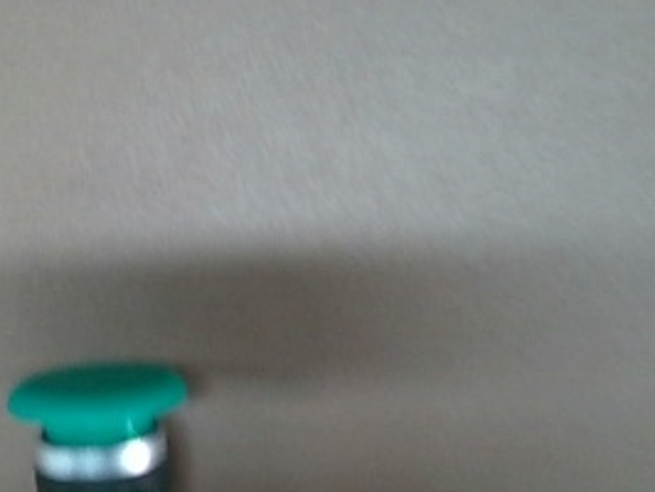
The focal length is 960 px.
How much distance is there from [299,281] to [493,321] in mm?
45

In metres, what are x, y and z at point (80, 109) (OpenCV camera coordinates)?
(-0.057, -0.031, 0.217)

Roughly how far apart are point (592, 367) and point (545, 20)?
77 millimetres

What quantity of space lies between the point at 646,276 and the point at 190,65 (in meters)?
0.112

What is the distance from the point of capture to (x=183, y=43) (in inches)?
8.57

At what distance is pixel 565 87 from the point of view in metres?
0.221

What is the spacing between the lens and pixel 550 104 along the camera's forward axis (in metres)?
0.221

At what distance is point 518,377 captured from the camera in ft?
0.729

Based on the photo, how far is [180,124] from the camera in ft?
0.716

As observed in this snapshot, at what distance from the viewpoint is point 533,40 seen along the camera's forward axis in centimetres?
22.0

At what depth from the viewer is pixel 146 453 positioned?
19.2 centimetres

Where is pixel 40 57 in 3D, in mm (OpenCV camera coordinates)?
(-66, -43, 217)

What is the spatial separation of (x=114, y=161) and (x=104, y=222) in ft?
0.047

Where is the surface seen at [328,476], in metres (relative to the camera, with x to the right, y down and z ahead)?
(0.000, 0.054, 0.221)

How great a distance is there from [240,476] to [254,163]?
0.073 meters

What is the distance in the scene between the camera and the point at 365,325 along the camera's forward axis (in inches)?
8.69

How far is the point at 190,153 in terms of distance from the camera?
0.218 meters

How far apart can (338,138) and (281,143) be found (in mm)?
13
